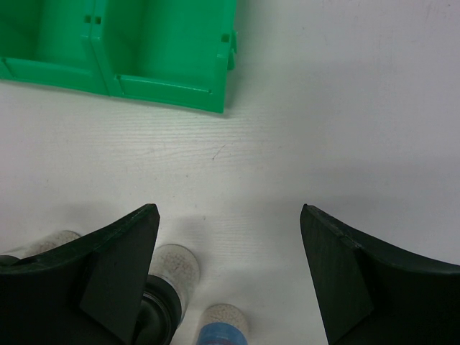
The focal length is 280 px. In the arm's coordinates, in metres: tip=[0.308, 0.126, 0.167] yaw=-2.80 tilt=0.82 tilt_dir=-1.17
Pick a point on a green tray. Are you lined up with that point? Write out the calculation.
Green tray: at (157, 50)
Where the gripper would land if lowered straight down: (240, 184)
Gap right in the picture ≈ -0.091 m
Gap up in the picture ≈ 0.149 m
Picture right, in the arm's axes = (cos(yaw), sin(yaw)) = (cos(-2.80), sin(-2.80)) = (-0.942, -0.335)
Picture up, in the arm's axes = (-sin(yaw), cos(yaw)) = (0.335, -0.942)
Move = gap right × picture right + gap up × picture up = -0.091 × (-0.942, -0.335) + 0.149 × (0.335, -0.942) = (0.136, -0.110) m
Target = tip + move = (0.308, 0.126) + (0.136, -0.110) = (0.444, 0.016) m
Distance to move = √(0.136² + (-0.110)²) = 0.175 m
Lined up (within 0.02 m)? 0.175 ≥ 0.02, so no
